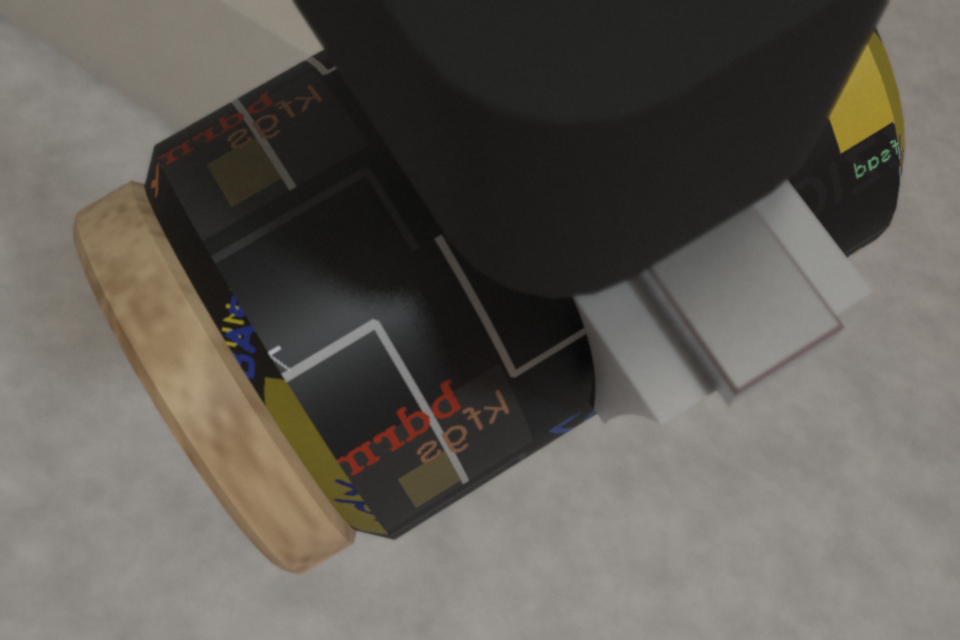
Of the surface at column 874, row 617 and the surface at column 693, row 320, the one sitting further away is the surface at column 874, row 617.
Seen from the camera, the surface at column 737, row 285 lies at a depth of 12.5 cm.
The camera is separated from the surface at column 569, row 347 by 20.2 cm.
